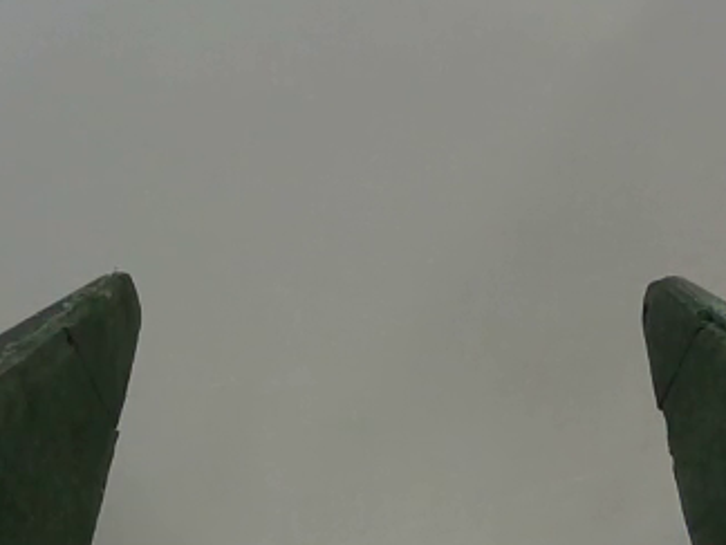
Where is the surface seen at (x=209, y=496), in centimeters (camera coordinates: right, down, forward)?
(-9.7, 14.0, 57.1)

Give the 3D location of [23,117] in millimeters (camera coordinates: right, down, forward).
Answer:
(-176, -80, 451)

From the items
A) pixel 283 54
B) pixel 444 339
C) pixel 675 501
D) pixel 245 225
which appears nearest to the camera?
pixel 283 54

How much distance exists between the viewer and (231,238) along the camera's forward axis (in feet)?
1.637

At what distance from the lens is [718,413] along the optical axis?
117mm

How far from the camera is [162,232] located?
490 millimetres

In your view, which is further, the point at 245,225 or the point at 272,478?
the point at 272,478

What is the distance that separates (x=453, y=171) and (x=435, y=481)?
8.50 inches

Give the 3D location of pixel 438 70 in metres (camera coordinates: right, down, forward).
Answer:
(0.041, -0.111, 0.475)

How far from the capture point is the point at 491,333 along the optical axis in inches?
21.79

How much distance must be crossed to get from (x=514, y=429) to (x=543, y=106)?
218 millimetres

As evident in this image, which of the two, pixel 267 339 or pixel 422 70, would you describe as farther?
pixel 267 339

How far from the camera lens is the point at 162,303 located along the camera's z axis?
0.509 meters

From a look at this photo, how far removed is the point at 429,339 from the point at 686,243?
0.571 ft

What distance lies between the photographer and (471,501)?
0.607 metres

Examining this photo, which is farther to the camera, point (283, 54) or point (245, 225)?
point (245, 225)

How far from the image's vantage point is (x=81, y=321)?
4.98 inches

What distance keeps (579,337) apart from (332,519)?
0.659 ft

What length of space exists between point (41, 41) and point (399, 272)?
23.6 cm

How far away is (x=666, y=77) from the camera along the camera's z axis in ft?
1.633

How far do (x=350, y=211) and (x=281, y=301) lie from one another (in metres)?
0.068

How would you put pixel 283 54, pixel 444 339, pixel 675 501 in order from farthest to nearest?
pixel 675 501 > pixel 444 339 > pixel 283 54

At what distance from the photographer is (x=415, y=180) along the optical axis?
50.1 cm
